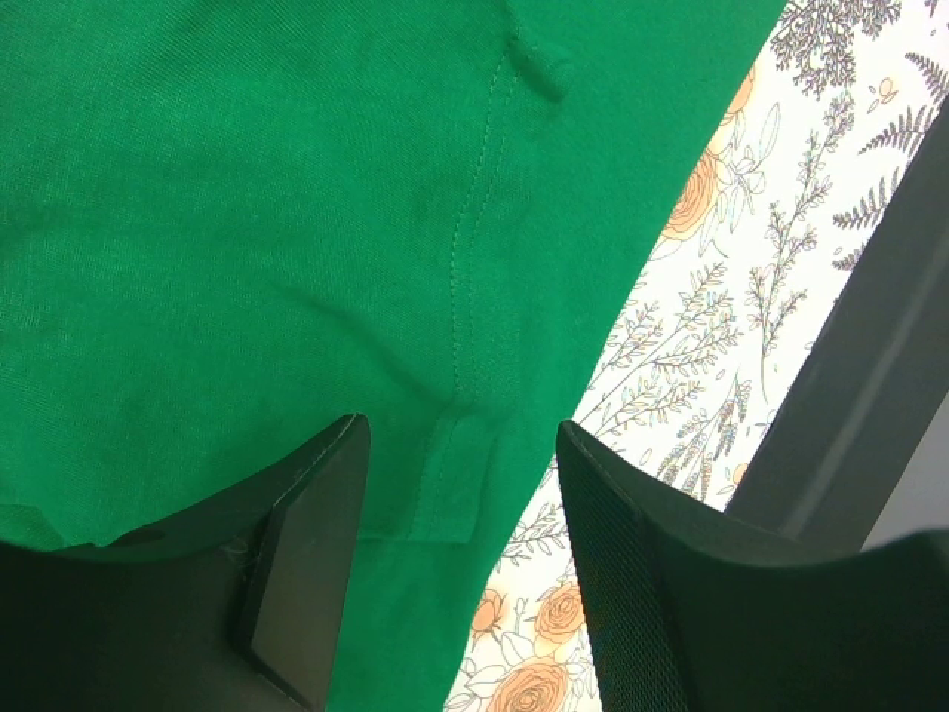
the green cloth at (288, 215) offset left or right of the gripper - Left 4.1 cm
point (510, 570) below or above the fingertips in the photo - Below
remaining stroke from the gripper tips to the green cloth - 3.5 cm
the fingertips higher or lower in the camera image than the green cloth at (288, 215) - Lower
